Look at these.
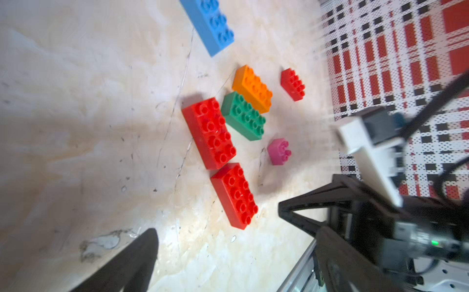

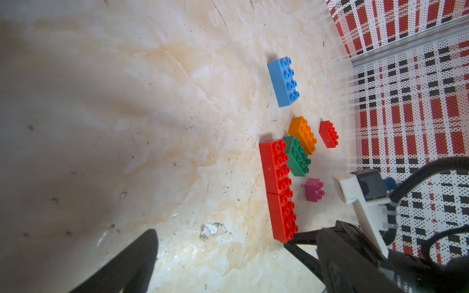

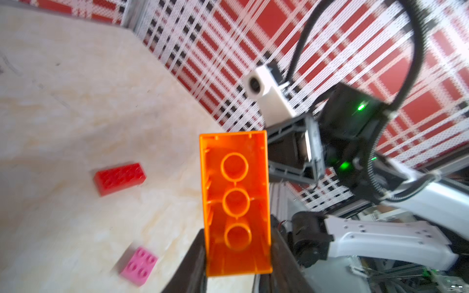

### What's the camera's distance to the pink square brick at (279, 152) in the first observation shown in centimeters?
25.7 cm

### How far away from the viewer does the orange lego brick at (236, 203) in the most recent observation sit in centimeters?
8.5 cm

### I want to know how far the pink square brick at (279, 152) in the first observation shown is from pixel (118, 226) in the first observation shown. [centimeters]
21.1 cm

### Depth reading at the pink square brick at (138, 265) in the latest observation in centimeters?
21.6 cm

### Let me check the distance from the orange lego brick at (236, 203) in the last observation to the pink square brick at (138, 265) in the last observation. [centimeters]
21.9 cm

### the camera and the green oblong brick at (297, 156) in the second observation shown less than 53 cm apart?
yes

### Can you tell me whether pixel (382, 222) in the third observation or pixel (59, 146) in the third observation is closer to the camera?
pixel (59, 146) in the third observation

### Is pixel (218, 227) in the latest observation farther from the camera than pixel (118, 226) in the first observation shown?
no

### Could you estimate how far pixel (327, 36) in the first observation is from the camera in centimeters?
66.3 cm

